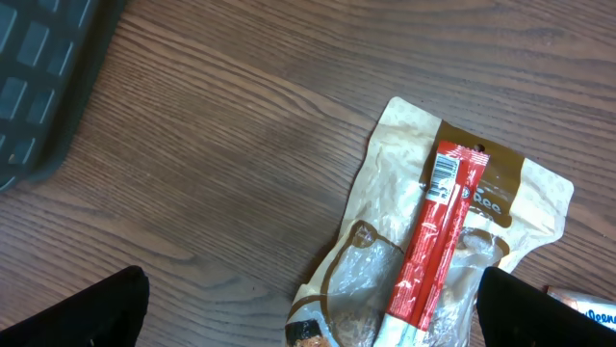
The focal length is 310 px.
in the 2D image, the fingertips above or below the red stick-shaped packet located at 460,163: Below.
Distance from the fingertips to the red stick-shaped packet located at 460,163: 161 millimeters.
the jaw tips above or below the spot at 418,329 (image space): Above.
